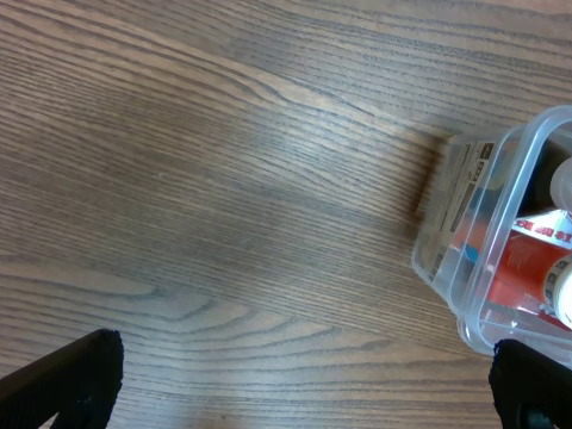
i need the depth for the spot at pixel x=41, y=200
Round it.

25 centimetres.

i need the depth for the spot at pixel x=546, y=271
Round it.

16 centimetres.

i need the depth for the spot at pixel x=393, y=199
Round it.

28 centimetres.

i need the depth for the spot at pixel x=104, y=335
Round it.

9 centimetres.

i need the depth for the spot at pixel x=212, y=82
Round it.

25 centimetres.

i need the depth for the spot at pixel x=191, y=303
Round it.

28 centimetres.

